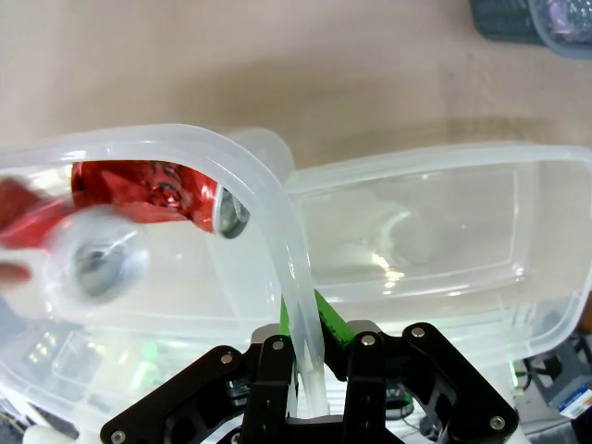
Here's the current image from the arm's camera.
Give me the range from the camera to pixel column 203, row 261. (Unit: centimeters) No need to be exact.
That's 38 cm.
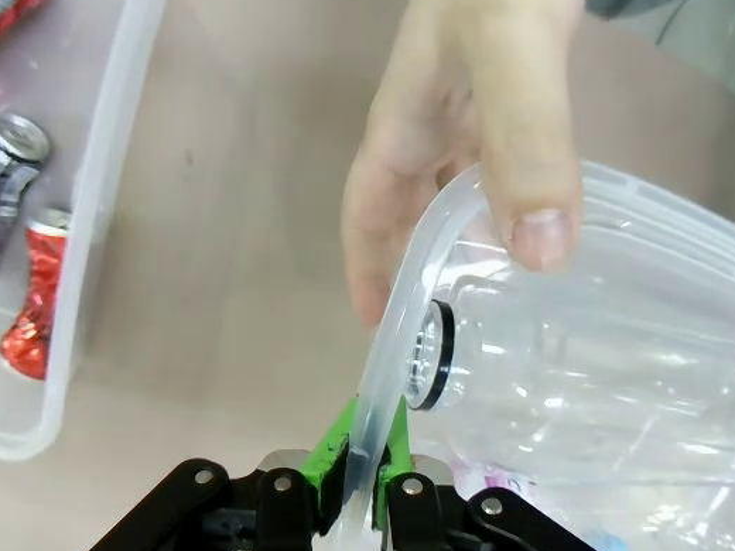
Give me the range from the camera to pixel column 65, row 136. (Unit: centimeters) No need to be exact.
That's 29 cm.
